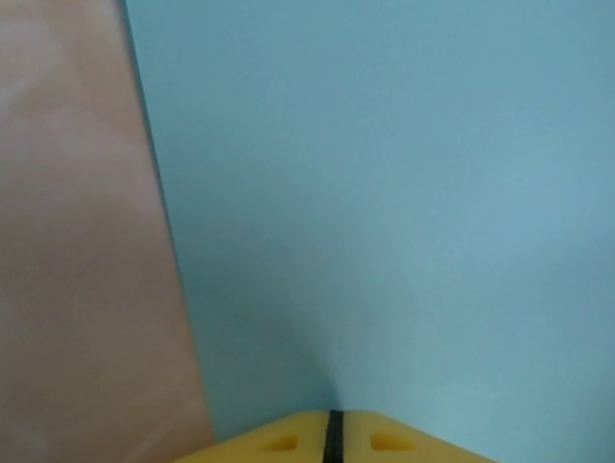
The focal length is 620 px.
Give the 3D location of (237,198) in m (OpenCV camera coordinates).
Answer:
(-0.009, -0.004, 0.083)

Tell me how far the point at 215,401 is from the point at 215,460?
0.011 m

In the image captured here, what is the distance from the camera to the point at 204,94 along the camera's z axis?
79 mm

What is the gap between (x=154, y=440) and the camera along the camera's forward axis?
0.268ft

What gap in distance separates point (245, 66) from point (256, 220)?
2.1cm

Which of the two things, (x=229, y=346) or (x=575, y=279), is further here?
(x=575, y=279)

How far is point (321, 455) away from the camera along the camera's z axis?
75 mm

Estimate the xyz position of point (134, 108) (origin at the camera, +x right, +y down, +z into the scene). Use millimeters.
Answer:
(-21, -15, 75)

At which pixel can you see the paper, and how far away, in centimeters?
(416, 150), 9.7 centimeters

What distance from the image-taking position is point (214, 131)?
0.262 feet

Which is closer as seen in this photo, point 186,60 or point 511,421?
point 186,60

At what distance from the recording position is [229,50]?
0.079 meters

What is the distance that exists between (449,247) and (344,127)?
29 mm

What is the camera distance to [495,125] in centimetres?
10.6

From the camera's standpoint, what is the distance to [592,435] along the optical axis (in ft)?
0.431

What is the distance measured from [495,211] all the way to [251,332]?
0.050 m

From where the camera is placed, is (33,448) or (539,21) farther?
(539,21)

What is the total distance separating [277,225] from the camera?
0.283ft
